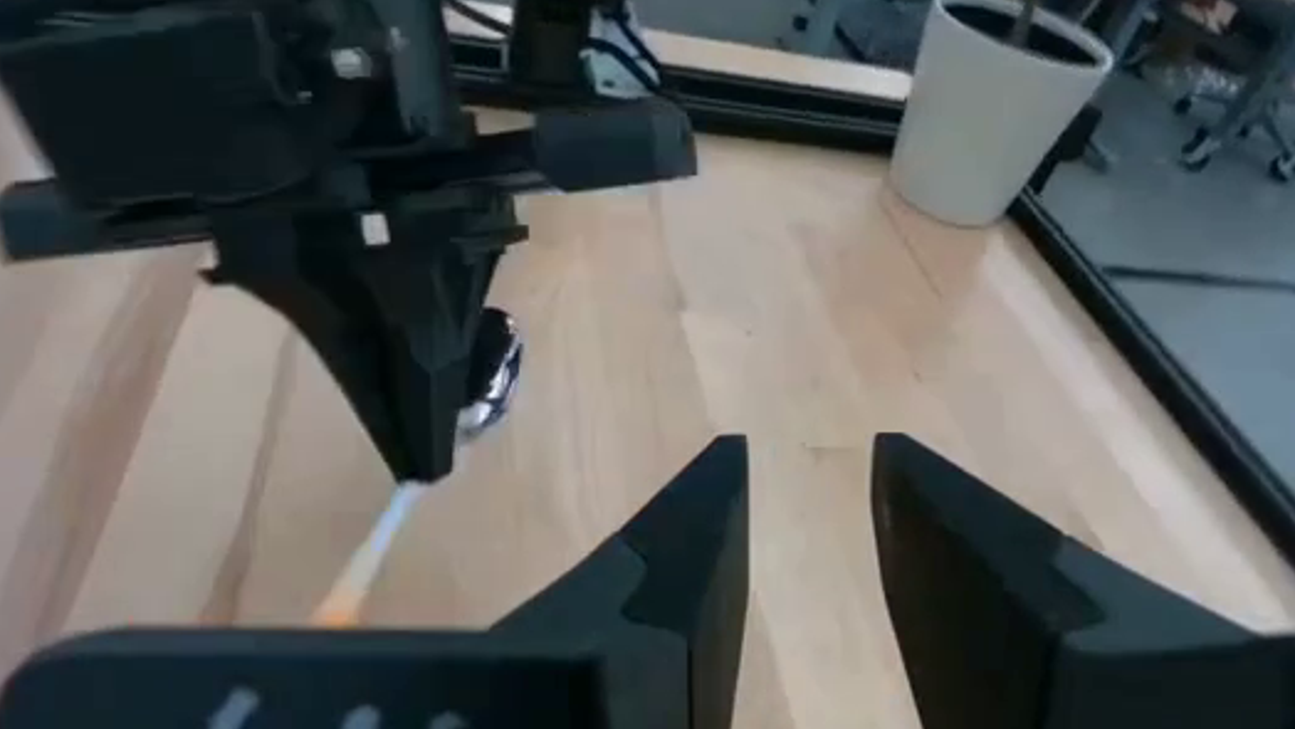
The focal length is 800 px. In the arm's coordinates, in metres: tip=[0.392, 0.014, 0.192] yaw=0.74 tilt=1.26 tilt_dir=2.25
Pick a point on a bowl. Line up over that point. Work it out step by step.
Bowl: at (485, 374)
Spot straight below the gripper: below the image
Error right in the image ≈ -0.070 m
Error up in the image ≈ 0.119 m
Image right, in the arm's axes = (cos(yaw), sin(yaw)) = (cos(0.74), sin(0.74)) = (0.738, 0.674)
Image up, in the arm's axes = (-sin(yaw), cos(yaw)) = (-0.674, 0.738)
Move = error right * image right + error up * image up = -0.070 * (0.738, 0.674) + 0.119 * (-0.674, 0.738) = (-0.132, 0.041) m
Target = tip + move = (0.392, 0.014) + (-0.132, 0.041) = (0.260, 0.055) m
Distance to move = sqrt((-0.132)^2 + 0.041^2) = 0.138 m
Lined up to begin with (within 0.02 m)? 0.138 >= 0.02, so no
